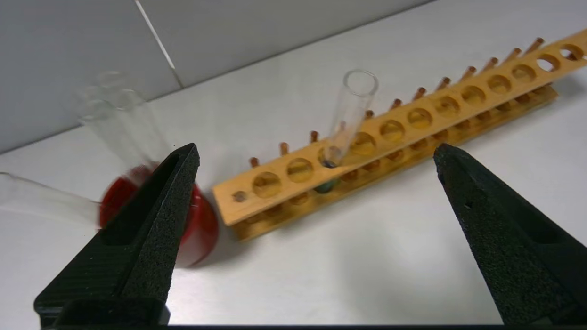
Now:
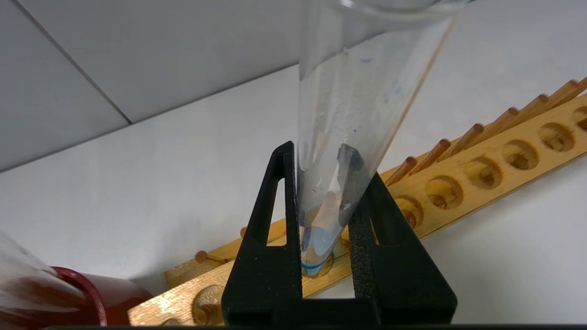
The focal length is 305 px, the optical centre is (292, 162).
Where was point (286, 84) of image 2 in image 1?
[303, 58]
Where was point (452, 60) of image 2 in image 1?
[435, 39]
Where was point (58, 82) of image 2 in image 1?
[140, 51]
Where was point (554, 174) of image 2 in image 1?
[511, 123]
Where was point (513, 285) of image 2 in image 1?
hidden
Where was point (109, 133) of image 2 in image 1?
[166, 96]
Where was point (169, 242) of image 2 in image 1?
[219, 172]
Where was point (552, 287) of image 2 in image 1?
hidden
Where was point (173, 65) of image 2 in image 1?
[219, 40]
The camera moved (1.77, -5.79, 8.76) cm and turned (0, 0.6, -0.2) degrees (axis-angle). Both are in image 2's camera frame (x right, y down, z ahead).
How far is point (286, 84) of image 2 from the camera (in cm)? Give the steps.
Match in image 1: (303, 58)
Lens distortion: small
With the camera's turn undone = (303, 58) rotated by (0, -0.6, 0.2) degrees = (300, 58)
Shift in y = 58 - 84 = -26 px
Pixels from centre = 58 - 162 = -104 px
Depth = (focal length * move down - pixels from centre * move ahead) / shift = (305 * (-5.79) - (-104) * 8.76) / (-26) = (-1765.95 - (-911.04)) / (-26) = -854.91 / (-26) = 32.9 cm
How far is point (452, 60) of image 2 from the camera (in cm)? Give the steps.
Match in image 1: (435, 39)
Lens distortion: small
With the camera's turn undone = (435, 39) rotated by (0, -0.6, 0.2) degrees = (432, 40)
Shift in x = 432 - 452 = -20 px
Pixels from centre = 432 - 292 = 140 px
Depth = (focal length * move right - pixels from centre * move ahead) / shift = (305 * 1.77 - 140 * 8.76) / (-20) = (539.85 - 1226.4) / (-20) = -686.55 / (-20) = 34.3 cm
